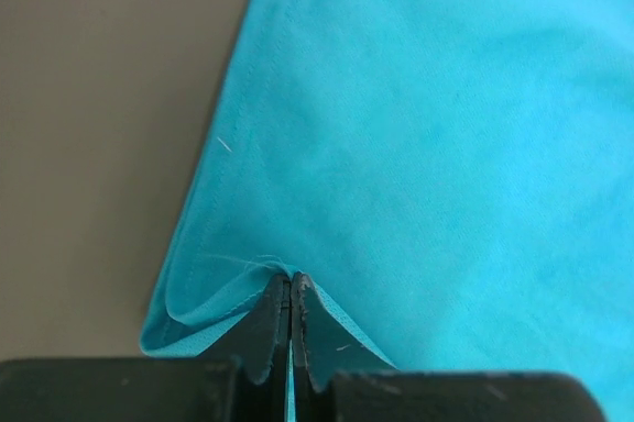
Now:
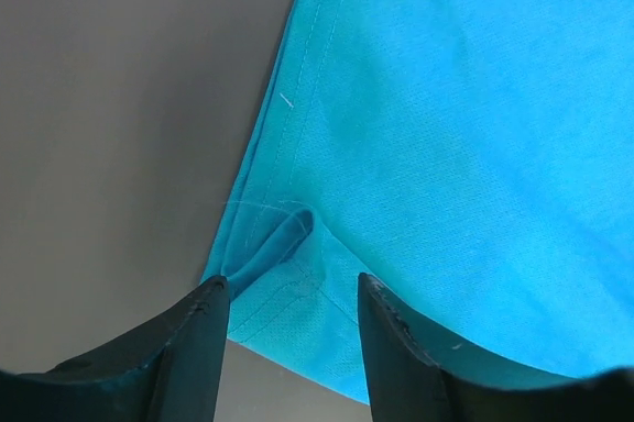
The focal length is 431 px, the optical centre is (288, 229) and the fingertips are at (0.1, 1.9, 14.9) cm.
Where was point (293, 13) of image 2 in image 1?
[231, 62]
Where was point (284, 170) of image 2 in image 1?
[222, 214]
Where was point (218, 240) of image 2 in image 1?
[158, 288]
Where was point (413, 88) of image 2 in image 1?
[348, 135]
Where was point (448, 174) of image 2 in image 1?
[386, 217]
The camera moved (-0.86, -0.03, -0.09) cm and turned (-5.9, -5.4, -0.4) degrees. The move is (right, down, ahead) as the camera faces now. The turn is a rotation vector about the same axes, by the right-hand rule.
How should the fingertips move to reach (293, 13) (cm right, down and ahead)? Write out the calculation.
Same point in image 1: (231, 62)
Lens distortion: small
With the camera's turn undone = (231, 62) rotated by (5.9, 5.4, 0.4) degrees = (272, 10)
Disparity in x = 272 - 293 = -21 px
Pixels from centre = 272 - 288 = -16 px
Depth = (focal length * move right - pixels from centre * move ahead) / disparity = (431 * (-0.86) - (-16) * (-0.09)) / (-21) = (-370.66 - 1.44) / (-21) = -372.1 / (-21) = 17.7 cm
Right of the camera = (x - centre x) * depth / focal length = (293 - 288) * 17.7 / 431 = 0.2 cm
Down from the camera = (y - centre y) * depth / focal length = (13 - 229) * 17.7 / 431 = -8.9 cm
From the fingertips = (right, down, depth) - fingertips = (0.2, -8.9, 17.7) - (0.1, 1.9, 14.9) = (0.1, -10.8, 2.8) cm
Would the fingertips close on that exact spot? no
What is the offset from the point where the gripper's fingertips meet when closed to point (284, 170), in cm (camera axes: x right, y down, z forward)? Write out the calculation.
Same point in image 1: (222, 214)
Lens distortion: small
With the camera's turn undone = (222, 214) rotated by (5.9, 5.4, 0.4) degrees = (263, 169)
Disparity in x = 263 - 284 = -21 px
Pixels from centre = 263 - 288 = -25 px
Depth = (focal length * move right - pixels from centre * move ahead) / disparity = (431 * (-0.86) - (-25) * (-0.09)) / (-21) = (-370.66 - 2.25) / (-21) = -372.91 / (-21) = 17.8 cm
Right of the camera = (x - centre x) * depth / focal length = (284 - 288) * 17.8 / 431 = -0.2 cm
Down from the camera = (y - centre y) * depth / focal length = (170 - 229) * 17.8 / 431 = -2.4 cm
From the fingertips = (right, down, depth) - fingertips = (-0.2, -2.4, 17.8) - (0.1, 1.9, 14.9) = (-0.3, -4.3, 2.9) cm
Would the fingertips close on that exact spot? no
